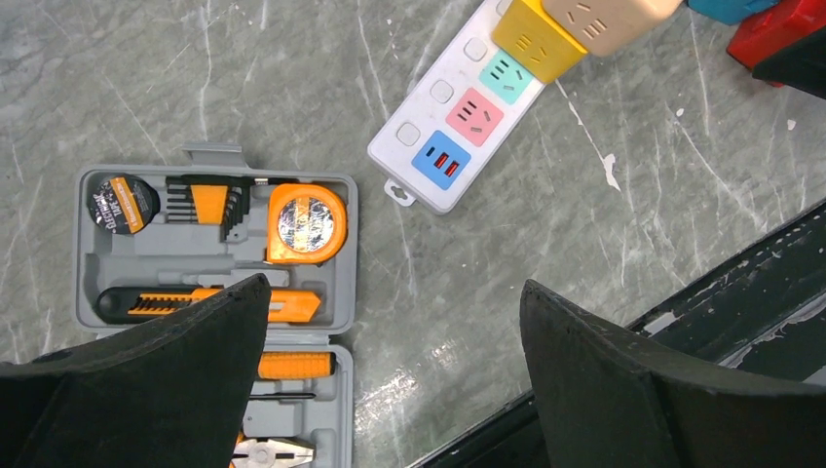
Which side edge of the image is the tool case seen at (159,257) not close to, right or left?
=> Right.
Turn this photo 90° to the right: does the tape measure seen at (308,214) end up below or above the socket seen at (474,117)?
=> Above.
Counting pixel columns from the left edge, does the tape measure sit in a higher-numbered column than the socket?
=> No.
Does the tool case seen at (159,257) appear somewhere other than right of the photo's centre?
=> Yes.
